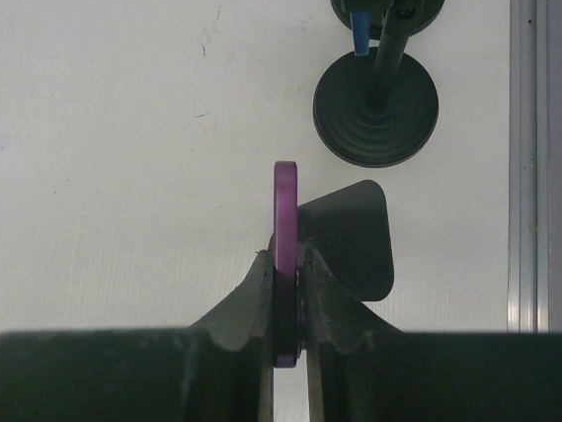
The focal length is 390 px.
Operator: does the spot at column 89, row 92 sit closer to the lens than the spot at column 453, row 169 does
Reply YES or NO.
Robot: NO
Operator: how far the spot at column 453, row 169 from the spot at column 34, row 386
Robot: They're about 35.7cm apart.
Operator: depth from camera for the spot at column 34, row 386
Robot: I'd say 3.2cm.
